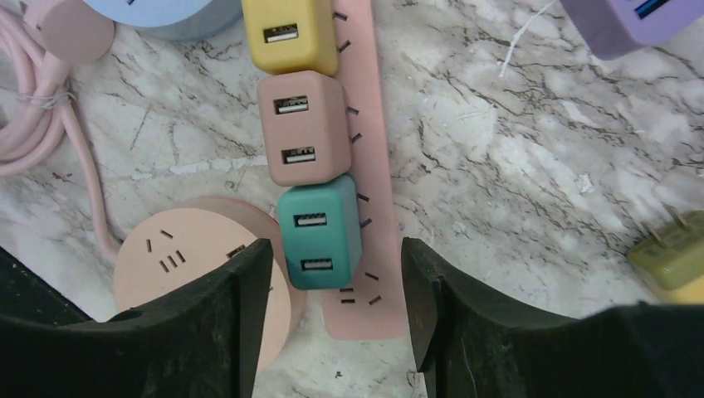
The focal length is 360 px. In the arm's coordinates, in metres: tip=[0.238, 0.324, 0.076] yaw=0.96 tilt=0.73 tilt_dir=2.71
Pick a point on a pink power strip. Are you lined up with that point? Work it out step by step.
Pink power strip: at (363, 307)
Where the gripper would land if lowered vertically: (338, 245)
Gap right in the picture ~ 0.006 m
Gap up in the picture ~ -0.043 m
Picture right, in the arm's axes = (cos(yaw), sin(yaw)) = (cos(0.96), sin(0.96)) = (0.574, 0.819)
Picture up, in the arm's axes = (-sin(yaw), cos(yaw)) = (-0.819, 0.574)
Move = gap right * picture right + gap up * picture up = 0.006 * (0.574, 0.819) + (-0.043) * (-0.819, 0.574) = (0.039, -0.020) m
New position = tip + move = (0.238, 0.324) + (0.039, -0.020) = (0.277, 0.304) m
Distance to move = sqrt(0.039**2 + (-0.020)**2) = 0.044 m
Lined up (within 0.02 m)? 0.044 >= 0.02, so no
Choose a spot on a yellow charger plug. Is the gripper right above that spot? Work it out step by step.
Yellow charger plug: at (666, 257)
Where the gripper would land if lowered vertically: (338, 245)
Gap right in the picture ~ 0.150 m
Gap up in the picture ~ -0.011 m
Picture right, in the arm's axes = (cos(yaw), sin(yaw)) = (cos(0.96), sin(0.96)) = (0.574, 0.819)
Picture up, in the arm's axes = (-sin(yaw), cos(yaw)) = (-0.819, 0.574)
Move = gap right * picture right + gap up * picture up = 0.150 * (0.574, 0.819) + (-0.011) * (-0.819, 0.574) = (0.095, 0.117) m
New position = tip + move = (0.238, 0.324) + (0.095, 0.117) = (0.333, 0.441) m
Distance to move = sqrt(0.095**2 + 0.117**2) = 0.151 m
Lined up (within 0.02 m)? 0.151 >= 0.02, so no
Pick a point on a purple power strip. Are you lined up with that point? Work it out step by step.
Purple power strip: at (622, 25)
Where the gripper would land if lowered vertically: (338, 245)
Gap right in the picture ~ 0.114 m
Gap up in the picture ~ 0.091 m
Picture right, in the arm's axes = (cos(yaw), sin(yaw)) = (cos(0.96), sin(0.96)) = (0.574, 0.819)
Picture up, in the arm's axes = (-sin(yaw), cos(yaw)) = (-0.819, 0.574)
Move = gap right * picture right + gap up * picture up = 0.114 * (0.574, 0.819) + 0.091 * (-0.819, 0.574) = (-0.009, 0.146) m
New position = tip + move = (0.238, 0.324) + (-0.009, 0.146) = (0.229, 0.470) m
Distance to move = sqrt((-0.009)**2 + 0.146**2) = 0.146 m
Lined up (within 0.02 m)? 0.146 >= 0.02, so no
